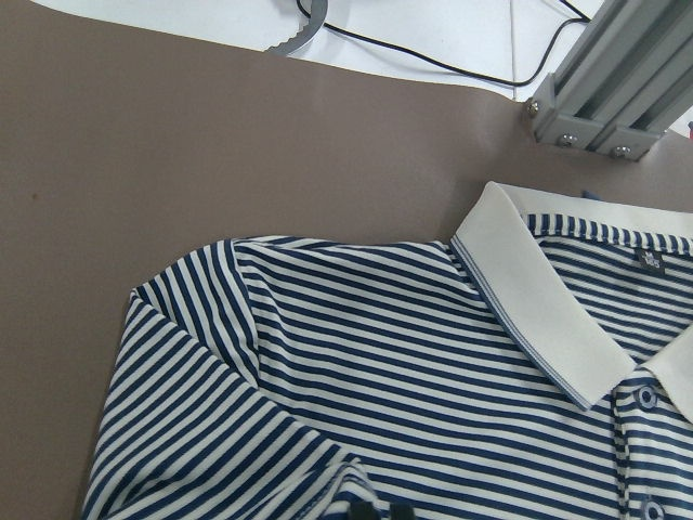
Prompt: Is the spot at x=482, y=40 more in the foreground than the spot at x=396, y=339?
(A) Yes (B) No
Response: B

Prompt: Where along the depth axis is the spot at x=465, y=168, counting from the camera?
(A) 28.2 centimeters (B) 52.7 centimeters
Response: A

Prompt: How much distance separates the camera from the spot at x=88, y=505?
(A) 17.9 centimeters (B) 11.4 centimeters
Response: A

